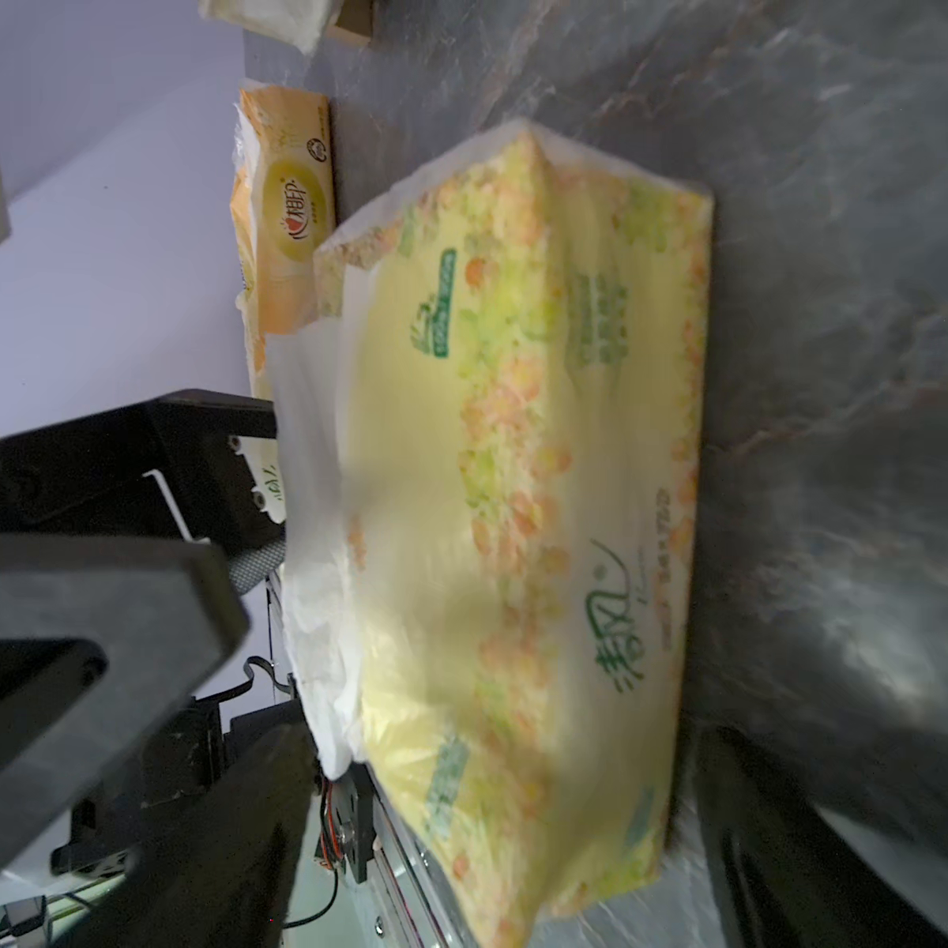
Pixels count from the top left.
The end effector reaches the lemon-yellow tissue pack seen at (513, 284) with its fingertips after moving 0.1 centimetres to the right, 7.5 centimetres up and 1.5 centimetres forward.
